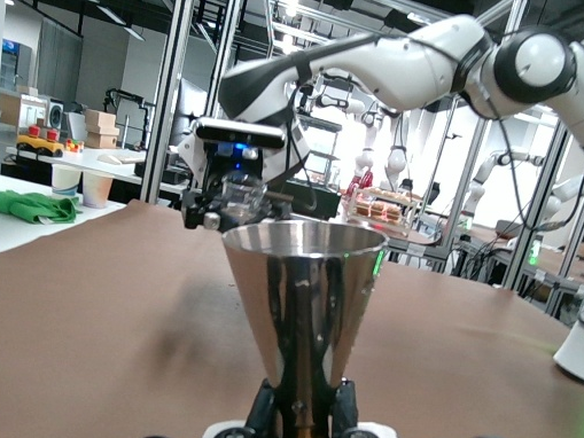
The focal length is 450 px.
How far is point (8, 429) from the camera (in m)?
0.334
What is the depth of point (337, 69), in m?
0.658
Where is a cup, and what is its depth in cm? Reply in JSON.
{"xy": [98, 181], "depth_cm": 114.3}
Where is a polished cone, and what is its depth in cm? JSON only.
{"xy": [304, 273], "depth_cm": 10.7}
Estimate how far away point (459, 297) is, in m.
1.166
